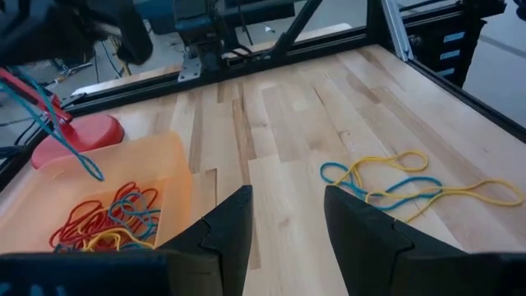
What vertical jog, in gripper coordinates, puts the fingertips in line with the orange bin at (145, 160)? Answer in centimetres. Down 7.9 centimeters
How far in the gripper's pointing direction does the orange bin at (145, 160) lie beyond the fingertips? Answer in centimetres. Approximately 23.2 centimeters
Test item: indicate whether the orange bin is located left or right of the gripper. Left
